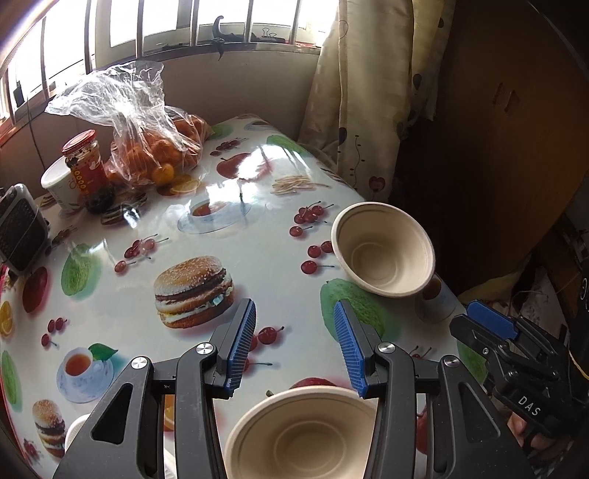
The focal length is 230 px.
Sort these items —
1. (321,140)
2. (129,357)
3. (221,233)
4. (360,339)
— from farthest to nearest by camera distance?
1. (321,140)
2. (221,233)
3. (129,357)
4. (360,339)

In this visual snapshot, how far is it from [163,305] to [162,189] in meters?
0.21

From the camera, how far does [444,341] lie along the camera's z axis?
0.723ft

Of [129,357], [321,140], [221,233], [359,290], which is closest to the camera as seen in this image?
[129,357]

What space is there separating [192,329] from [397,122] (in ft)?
1.78

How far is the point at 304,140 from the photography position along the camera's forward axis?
699mm

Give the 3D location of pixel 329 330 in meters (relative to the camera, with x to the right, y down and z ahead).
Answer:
(0.039, 0.089, 0.227)

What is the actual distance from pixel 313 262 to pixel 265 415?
0.18 m

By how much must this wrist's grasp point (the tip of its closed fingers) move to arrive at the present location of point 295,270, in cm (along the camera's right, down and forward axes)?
(0.3, -0.7, 13.7)

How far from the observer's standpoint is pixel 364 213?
0.904 feet

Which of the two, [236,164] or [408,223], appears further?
[236,164]

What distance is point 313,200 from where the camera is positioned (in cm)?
34.0

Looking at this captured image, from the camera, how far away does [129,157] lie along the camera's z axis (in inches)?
11.20

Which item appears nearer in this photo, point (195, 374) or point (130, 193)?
point (195, 374)

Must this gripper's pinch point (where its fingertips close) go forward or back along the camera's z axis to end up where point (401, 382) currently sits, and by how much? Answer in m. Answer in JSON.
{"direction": "back", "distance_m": 0.074}

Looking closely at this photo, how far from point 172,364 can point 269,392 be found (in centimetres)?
14.5

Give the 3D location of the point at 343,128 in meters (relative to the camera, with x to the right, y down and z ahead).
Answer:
(0.115, -0.266, 0.452)

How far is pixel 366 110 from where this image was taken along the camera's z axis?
1.364ft

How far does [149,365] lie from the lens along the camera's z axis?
0.06 meters

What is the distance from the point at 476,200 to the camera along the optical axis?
2.065ft

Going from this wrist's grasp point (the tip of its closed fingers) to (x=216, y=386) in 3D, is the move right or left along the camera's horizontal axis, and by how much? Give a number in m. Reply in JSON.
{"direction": "left", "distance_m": 0.025}

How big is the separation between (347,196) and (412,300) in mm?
191

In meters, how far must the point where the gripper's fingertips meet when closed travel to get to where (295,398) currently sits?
0.08

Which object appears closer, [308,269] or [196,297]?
[196,297]

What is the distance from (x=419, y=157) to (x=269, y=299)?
87.2cm

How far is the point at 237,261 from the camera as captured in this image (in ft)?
0.87

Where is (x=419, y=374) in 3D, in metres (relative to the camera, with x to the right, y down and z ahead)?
(0.047, 0.047, 0.064)
